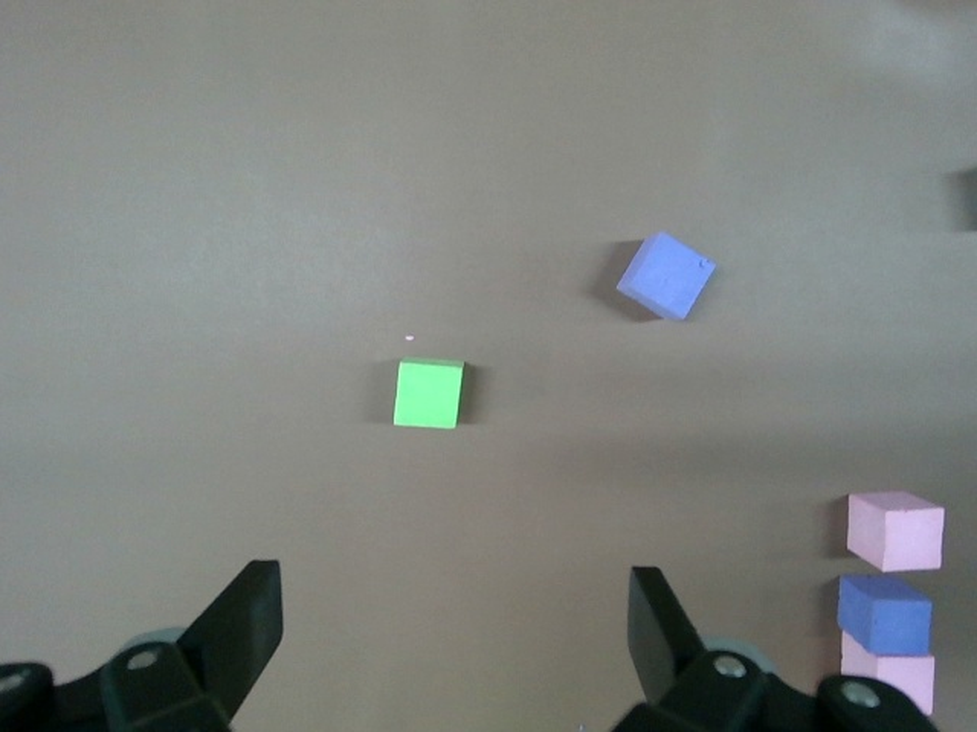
Prompt: Find the true width of the light-blue cube at pixel (666, 275). Answer in a sentence.
Response: The breadth of the light-blue cube at pixel (666, 275) is about 7.2 cm.

Prompt: How far would I have to move to get from the green cube at pixel (429, 385) to the light-blue cube at pixel (666, 275) in a straight line? Answer in a sentence.
Response: The segment joining the green cube at pixel (429, 385) and the light-blue cube at pixel (666, 275) has a length of 24.8 cm.

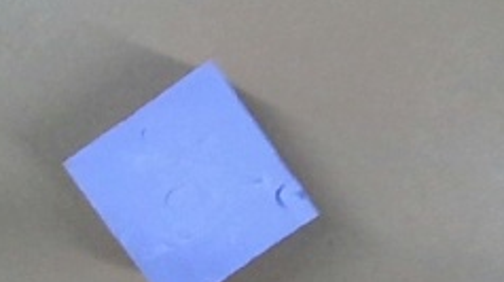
Prompt: Find the true width of the purple block. Answer in a sentence.
Response: The breadth of the purple block is about 6.0 cm.

